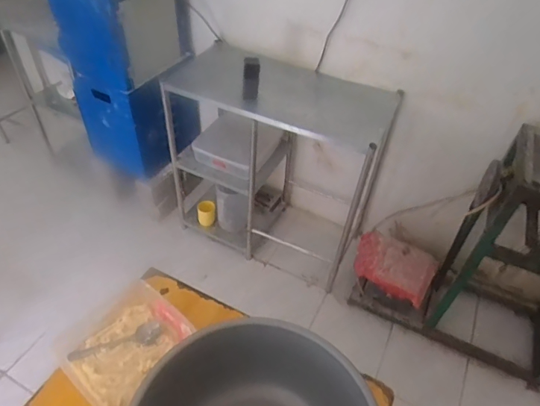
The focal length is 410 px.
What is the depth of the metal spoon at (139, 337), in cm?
78.1
